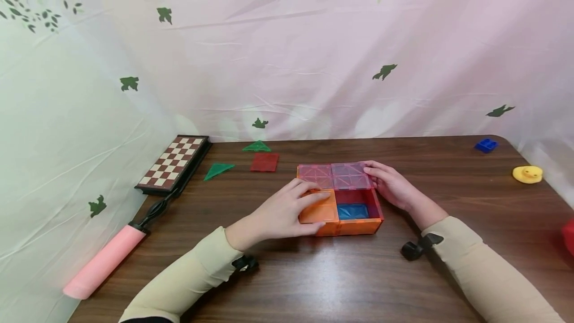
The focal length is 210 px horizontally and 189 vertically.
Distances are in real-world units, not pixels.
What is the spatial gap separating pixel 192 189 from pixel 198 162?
10.0 cm

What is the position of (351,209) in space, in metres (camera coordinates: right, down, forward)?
(0.158, 0.125, 0.481)

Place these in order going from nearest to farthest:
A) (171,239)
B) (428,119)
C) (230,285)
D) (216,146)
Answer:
(230,285) < (171,239) < (428,119) < (216,146)

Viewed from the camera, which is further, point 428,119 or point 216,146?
point 216,146

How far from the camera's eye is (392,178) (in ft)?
1.40

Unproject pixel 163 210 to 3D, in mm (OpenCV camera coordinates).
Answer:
(-312, 142, 537)

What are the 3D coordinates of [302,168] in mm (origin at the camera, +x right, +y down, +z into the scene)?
(43, 20, 484)

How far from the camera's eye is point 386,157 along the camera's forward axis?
0.58 m

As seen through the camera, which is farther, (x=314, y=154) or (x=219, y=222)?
(x=314, y=154)

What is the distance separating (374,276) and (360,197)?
17.7 cm

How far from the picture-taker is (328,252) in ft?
1.40

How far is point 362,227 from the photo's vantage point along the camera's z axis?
39.9cm

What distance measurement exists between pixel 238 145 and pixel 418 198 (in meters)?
0.54

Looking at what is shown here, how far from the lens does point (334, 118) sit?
57.5 cm

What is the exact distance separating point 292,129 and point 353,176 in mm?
257

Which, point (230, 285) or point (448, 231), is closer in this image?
point (448, 231)

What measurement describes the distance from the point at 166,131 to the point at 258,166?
33.5 cm

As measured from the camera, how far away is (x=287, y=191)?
372 mm

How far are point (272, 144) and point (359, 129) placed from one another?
10.75 inches

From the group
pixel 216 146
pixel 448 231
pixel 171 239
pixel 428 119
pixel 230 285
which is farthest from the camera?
pixel 216 146

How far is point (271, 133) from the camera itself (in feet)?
2.15

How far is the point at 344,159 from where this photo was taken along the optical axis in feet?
1.93

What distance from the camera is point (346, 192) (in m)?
0.52
